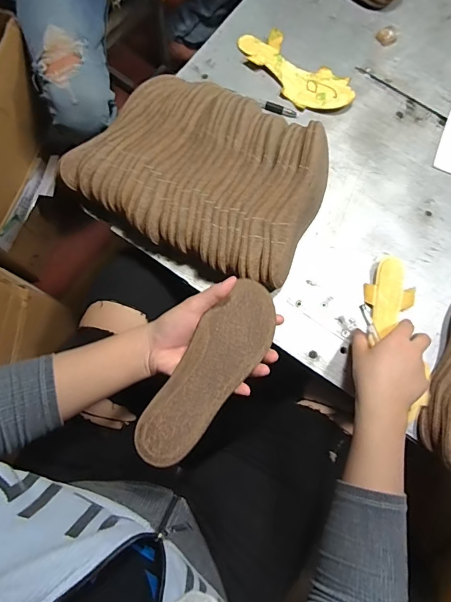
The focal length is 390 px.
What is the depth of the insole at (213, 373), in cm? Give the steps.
Edge pixels: (268, 291), (139, 456)
True size ≈ 22.7 cm
Size in pixels = √((268 - 139)² + (456 - 291)²) = 209 px
Distance from the camera = focal length × true size / size in pixels = 390 × 22.7 / 209 = 42.4 cm
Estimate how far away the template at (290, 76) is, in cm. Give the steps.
Edge pixels: (240, 36), (343, 107)
True size ≈ 19.8 cm
Size in pixels = √((343 - 240)² + (107 - 36)²) = 125 px
Distance from the camera = focal length × true size / size in pixels = 390 × 19.8 / 125 = 61.8 cm
